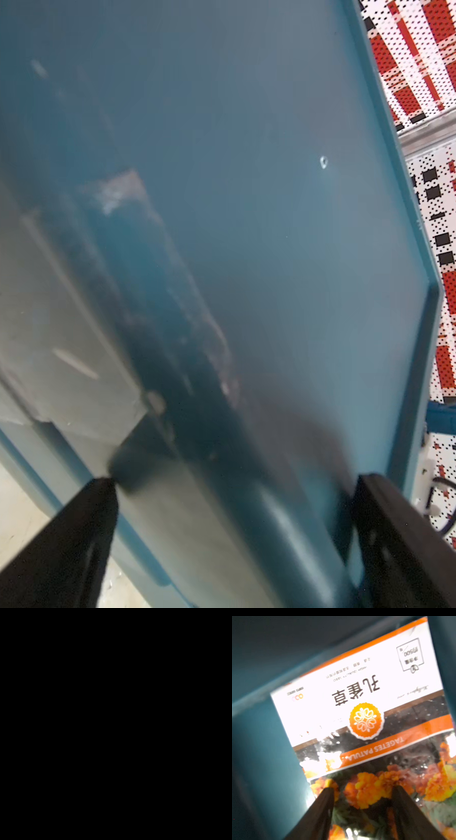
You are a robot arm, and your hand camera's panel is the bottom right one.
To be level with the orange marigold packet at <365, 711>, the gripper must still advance 2cm.
